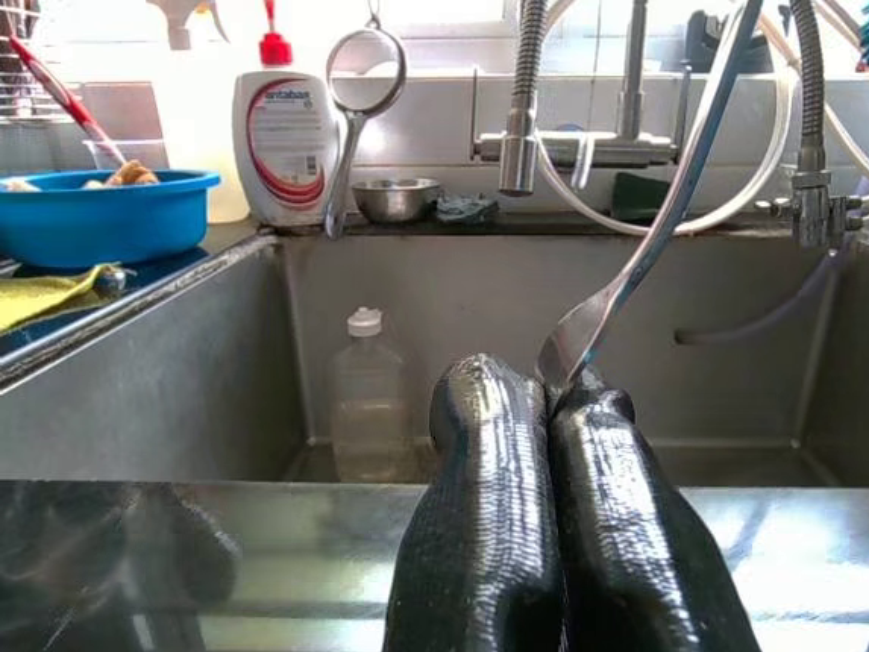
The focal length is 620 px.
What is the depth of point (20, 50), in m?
0.479
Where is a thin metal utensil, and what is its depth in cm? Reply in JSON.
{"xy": [557, 349], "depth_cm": 10.3}
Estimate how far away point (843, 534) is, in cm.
14.7
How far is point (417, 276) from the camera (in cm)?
57.2
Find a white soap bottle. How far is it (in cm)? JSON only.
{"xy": [284, 114], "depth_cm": 51.9}
